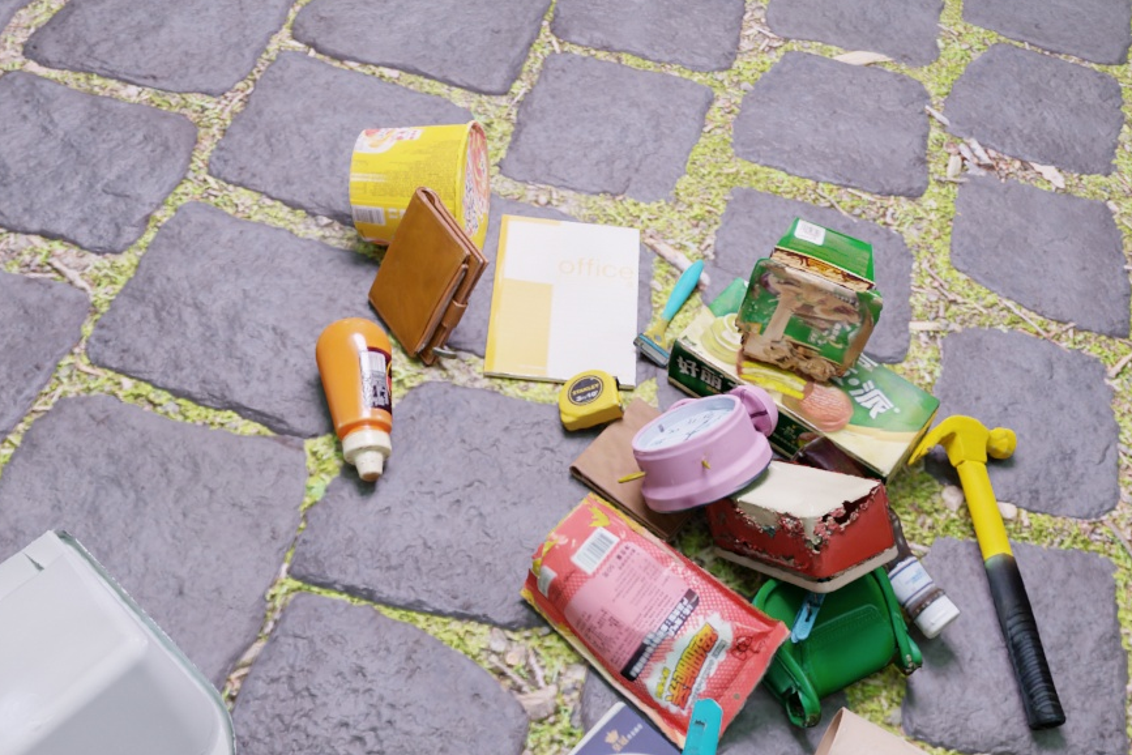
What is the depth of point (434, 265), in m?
1.08
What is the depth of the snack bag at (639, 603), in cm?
96.7
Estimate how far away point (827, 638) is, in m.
0.96
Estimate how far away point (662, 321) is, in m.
1.18
